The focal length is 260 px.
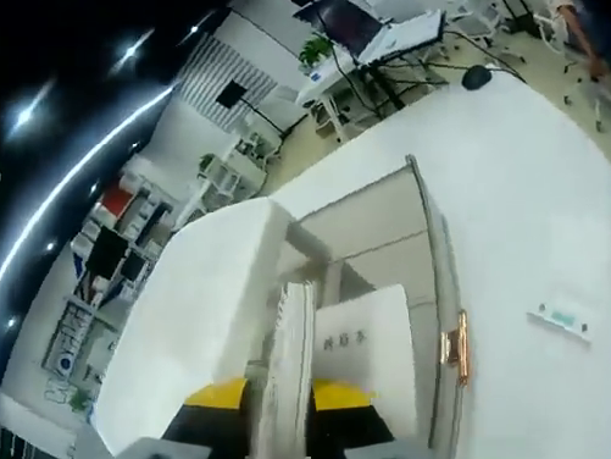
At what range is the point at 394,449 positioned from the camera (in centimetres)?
5.0

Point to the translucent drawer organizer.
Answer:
(370,254)

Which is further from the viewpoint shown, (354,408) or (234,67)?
(234,67)

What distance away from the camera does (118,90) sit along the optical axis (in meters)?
2.601

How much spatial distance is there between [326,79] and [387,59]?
1443mm

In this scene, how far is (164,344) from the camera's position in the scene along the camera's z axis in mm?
151

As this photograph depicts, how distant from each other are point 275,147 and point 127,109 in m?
2.724

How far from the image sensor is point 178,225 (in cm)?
383.8

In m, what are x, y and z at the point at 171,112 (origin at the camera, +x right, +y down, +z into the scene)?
(-2.670, -2.509, 4.425)

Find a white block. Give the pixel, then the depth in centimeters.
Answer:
(193, 315), 15.6 centimeters

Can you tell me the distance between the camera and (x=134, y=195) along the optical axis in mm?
4431

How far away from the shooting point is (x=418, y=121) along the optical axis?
0.536 m

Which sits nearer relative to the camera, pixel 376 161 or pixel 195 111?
pixel 376 161

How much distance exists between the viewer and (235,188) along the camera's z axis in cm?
381.8

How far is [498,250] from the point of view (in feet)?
0.828

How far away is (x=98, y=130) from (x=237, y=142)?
2.299 meters

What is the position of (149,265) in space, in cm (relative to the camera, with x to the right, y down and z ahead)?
(-168.8, 35.9, 240.7)

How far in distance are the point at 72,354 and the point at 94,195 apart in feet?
10.092

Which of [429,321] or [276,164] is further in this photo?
[276,164]
